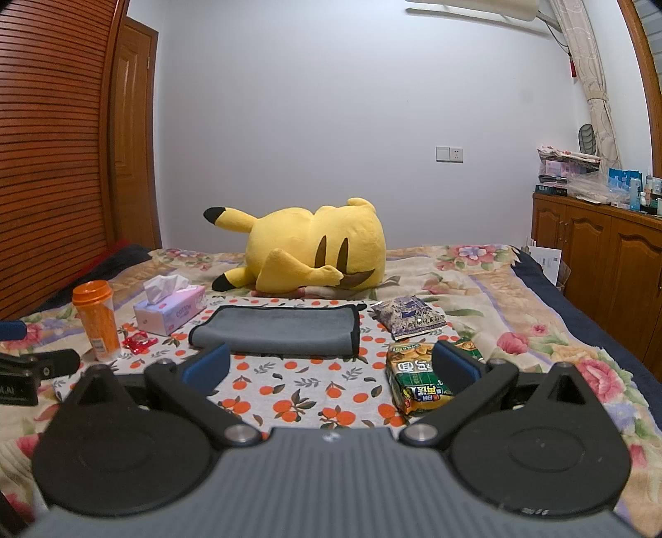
Quick one: the spot at pixel <81, 327> or the green snack bag near <418, 380>, which is farther out from the camera? Answer: As for the green snack bag near <418, 380> and the spot at pixel <81, 327>, the farther away is the spot at pixel <81, 327>.
How far from the camera would you say the spot at pixel <481, 39> is in m? Answer: In this image, the depth of the spot at pixel <481, 39> is roughly 1.4 m.
Tell me the distance from the camera to the spot at pixel <542, 188>. Answer in m. Answer: Seen from the camera, the spot at pixel <542, 188> lies at a depth of 1.6 m.
Need depth of the spot at pixel <534, 237> from the camera. Answer in m. Answer: The spot at pixel <534, 237> has a depth from the camera of 1.7 m.
What depth does the camera see the spot at pixel <390, 122> at in m? Answer: In this image, the depth of the spot at pixel <390, 122> is roughly 1.7 m.
